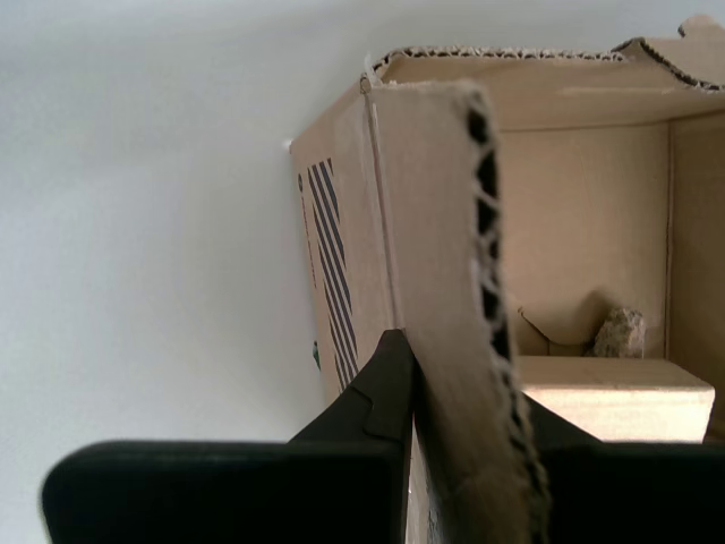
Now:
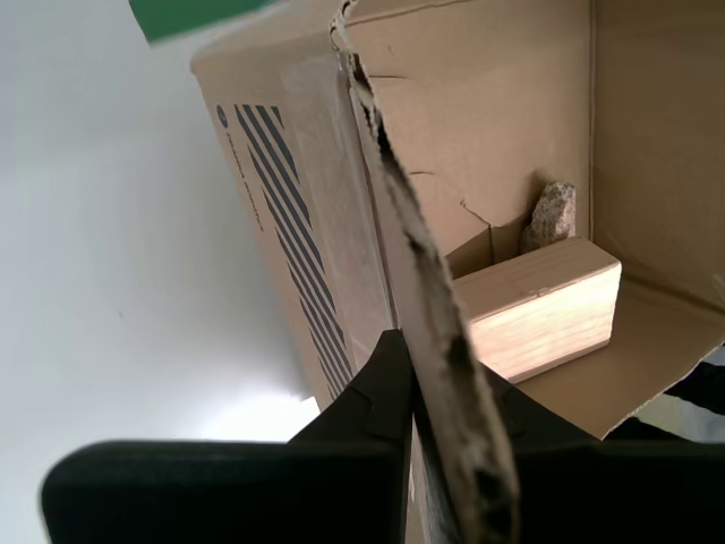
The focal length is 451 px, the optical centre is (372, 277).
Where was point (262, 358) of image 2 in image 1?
hidden
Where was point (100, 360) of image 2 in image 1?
hidden
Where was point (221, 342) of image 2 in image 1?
hidden
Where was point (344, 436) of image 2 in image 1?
on the gripper
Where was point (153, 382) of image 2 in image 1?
hidden
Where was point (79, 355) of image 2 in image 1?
hidden
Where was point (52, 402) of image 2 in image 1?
hidden
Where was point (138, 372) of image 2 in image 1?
hidden
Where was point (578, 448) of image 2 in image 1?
on the gripper
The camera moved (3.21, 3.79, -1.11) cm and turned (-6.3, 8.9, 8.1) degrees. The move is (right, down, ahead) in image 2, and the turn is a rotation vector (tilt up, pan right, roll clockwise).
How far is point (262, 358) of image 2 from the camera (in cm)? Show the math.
In image 1: hidden, so can't triangulate
Depth by eye ≈ 26.8 cm
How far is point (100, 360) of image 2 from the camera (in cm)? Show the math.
In image 1: hidden, so can't triangulate
Depth by eye ≈ 22.2 cm
